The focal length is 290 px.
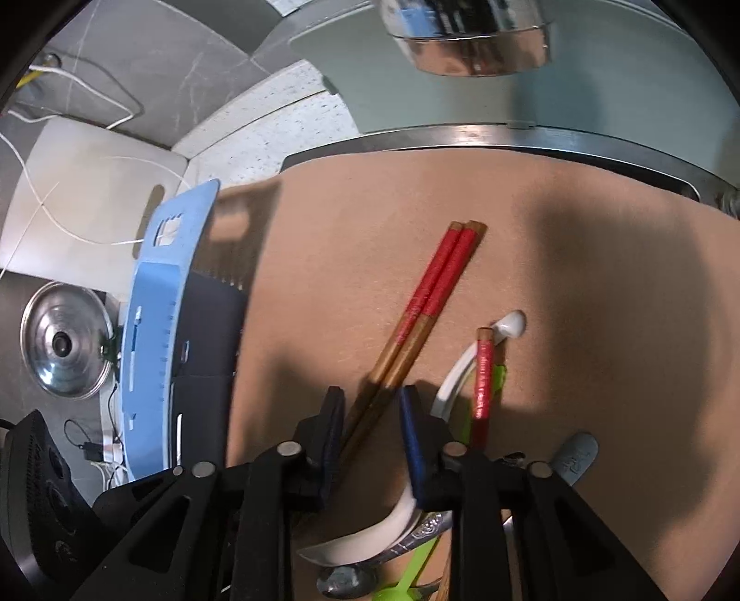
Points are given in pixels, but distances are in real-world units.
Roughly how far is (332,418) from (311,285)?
91 mm

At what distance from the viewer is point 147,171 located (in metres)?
0.336

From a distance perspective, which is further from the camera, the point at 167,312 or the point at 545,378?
the point at 167,312

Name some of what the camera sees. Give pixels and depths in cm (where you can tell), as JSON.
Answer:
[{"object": "pot lid", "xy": [64, 342]}, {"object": "single chopstick", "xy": [484, 378], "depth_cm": 9.9}, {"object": "white cutting board", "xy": [93, 203]}]

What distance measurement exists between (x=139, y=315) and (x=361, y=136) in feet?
0.970

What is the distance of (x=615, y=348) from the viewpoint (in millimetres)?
84

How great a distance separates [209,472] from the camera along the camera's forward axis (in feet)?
0.206

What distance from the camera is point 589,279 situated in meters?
0.092

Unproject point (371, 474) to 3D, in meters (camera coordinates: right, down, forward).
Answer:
(-0.001, 0.077, 0.129)

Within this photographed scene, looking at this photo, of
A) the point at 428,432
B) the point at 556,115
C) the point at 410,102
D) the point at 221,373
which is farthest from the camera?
the point at 221,373

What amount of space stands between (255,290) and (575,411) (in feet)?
0.674

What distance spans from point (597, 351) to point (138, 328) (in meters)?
0.388

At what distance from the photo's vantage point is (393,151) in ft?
0.496

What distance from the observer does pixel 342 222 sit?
16.0cm

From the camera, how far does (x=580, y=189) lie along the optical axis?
9.5 cm

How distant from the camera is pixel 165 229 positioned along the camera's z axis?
0.676 ft

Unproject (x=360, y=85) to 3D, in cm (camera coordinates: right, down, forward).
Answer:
(-0.8, -16.3, 14.7)

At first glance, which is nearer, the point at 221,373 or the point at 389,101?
the point at 389,101
